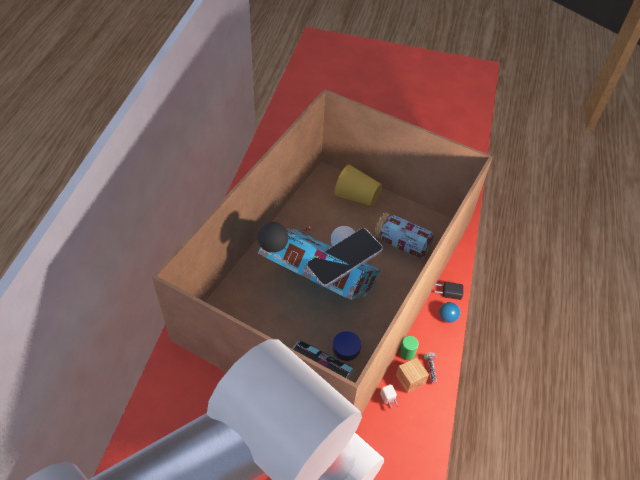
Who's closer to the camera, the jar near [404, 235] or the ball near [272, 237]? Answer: The ball.
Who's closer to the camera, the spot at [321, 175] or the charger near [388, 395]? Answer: The charger near [388, 395].
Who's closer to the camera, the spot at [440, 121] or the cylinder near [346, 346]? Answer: The cylinder near [346, 346].
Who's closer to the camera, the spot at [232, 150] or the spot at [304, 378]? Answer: The spot at [304, 378].
